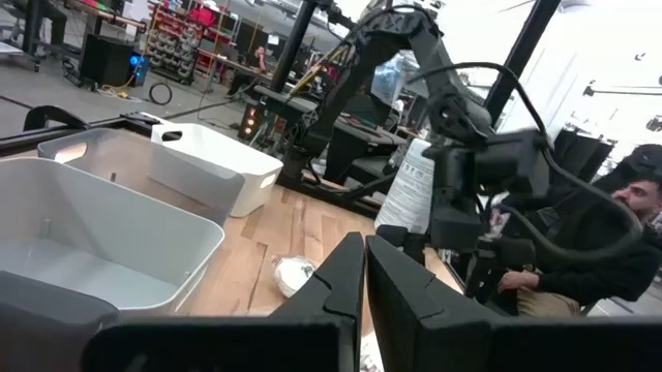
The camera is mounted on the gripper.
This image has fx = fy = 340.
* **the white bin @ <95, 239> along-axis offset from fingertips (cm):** 24.0
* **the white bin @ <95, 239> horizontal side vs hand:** left
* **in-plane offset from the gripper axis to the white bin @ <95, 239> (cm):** left 28.4 / down 12.8
